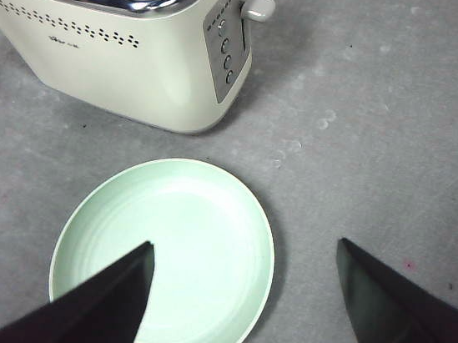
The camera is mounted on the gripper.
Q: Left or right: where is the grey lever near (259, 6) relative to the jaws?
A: right
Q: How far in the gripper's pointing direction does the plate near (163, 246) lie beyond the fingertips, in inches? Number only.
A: 8.2
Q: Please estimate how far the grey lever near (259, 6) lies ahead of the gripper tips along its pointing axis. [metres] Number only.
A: 0.272
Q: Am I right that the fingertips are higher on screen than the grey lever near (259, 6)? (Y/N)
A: N.
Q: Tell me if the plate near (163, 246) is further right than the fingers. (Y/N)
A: N.
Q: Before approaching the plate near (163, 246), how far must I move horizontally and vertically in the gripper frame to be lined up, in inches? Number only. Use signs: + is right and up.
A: (-3.1, -5.4)
